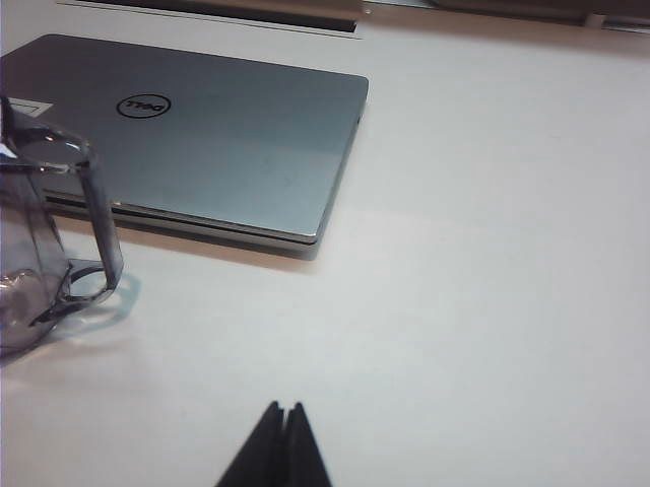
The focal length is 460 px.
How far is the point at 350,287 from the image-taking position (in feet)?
0.856

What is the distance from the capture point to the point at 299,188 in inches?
11.54

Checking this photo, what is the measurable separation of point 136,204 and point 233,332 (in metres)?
0.101

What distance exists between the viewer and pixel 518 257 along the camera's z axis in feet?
0.944

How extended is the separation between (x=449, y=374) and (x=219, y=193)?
16.9 centimetres

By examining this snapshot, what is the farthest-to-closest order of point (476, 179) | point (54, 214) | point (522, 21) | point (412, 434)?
point (522, 21), point (476, 179), point (54, 214), point (412, 434)

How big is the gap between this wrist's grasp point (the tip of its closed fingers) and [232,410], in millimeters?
119

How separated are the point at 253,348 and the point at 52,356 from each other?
0.093 m

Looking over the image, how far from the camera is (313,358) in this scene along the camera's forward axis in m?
0.225

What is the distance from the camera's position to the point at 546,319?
0.827 ft

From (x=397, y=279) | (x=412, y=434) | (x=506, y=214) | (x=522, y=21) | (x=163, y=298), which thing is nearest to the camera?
(x=412, y=434)

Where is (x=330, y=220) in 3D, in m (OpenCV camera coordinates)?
(0.000, -0.014, 0.303)

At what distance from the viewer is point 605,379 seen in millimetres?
226

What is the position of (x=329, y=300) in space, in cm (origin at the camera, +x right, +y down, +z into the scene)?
(-0.1, 3.2, 25.2)

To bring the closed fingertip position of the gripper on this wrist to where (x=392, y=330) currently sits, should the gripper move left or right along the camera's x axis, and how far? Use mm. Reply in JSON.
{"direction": "right", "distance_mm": 41}

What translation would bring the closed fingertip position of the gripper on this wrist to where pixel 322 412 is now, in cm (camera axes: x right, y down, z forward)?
(0.5, 3.8, 10.9)

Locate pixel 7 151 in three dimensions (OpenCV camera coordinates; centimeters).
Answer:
(-11.3, -3.2, 16.2)

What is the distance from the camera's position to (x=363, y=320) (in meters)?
0.244

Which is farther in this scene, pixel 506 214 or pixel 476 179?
pixel 476 179

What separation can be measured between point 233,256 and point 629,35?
0.656 m

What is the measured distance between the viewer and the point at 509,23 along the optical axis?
0.630 m

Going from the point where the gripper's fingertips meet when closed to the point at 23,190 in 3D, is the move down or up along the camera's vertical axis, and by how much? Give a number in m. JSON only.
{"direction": "up", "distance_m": 0.058}

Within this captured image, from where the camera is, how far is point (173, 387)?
0.210 metres

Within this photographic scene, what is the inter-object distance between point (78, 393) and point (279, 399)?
0.291ft

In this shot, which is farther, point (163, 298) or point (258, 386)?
point (163, 298)

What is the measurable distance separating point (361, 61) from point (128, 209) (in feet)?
1.081

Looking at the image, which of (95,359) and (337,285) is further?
(337,285)
